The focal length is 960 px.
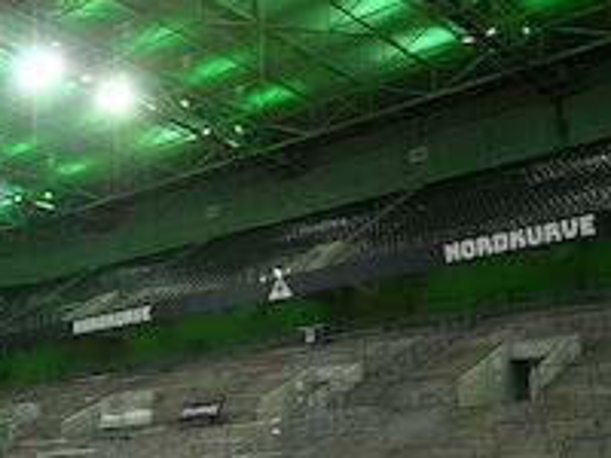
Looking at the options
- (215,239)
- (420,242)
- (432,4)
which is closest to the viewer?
(432,4)

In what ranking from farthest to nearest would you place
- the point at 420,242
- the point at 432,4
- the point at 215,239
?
the point at 215,239, the point at 420,242, the point at 432,4

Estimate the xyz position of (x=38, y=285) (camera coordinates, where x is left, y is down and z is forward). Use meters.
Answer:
(12.73, 2.64, 44.39)

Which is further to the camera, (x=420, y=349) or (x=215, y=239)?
(x=215, y=239)

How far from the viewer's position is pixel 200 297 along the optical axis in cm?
3331

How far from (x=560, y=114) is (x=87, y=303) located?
19368 mm

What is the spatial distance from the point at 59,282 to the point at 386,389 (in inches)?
836

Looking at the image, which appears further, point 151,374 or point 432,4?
point 151,374

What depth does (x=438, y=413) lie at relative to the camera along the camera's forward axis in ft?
80.5

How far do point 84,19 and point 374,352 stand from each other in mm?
13246

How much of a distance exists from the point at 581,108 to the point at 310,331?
36.5ft

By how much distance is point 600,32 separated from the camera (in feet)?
93.9

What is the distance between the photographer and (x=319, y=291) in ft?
103

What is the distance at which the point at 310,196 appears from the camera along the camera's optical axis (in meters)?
37.9

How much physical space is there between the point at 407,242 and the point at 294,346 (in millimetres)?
5173

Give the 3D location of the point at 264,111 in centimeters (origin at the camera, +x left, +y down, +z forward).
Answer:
(152, -394, 3331)

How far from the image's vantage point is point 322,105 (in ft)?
108

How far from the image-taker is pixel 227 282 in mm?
35576

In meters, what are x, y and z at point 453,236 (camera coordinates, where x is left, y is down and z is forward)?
(-4.42, 0.31, 31.24)

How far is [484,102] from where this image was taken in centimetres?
3499

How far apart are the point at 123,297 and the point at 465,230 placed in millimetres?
14212

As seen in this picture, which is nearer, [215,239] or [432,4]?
[432,4]

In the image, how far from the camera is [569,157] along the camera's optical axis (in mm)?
32675
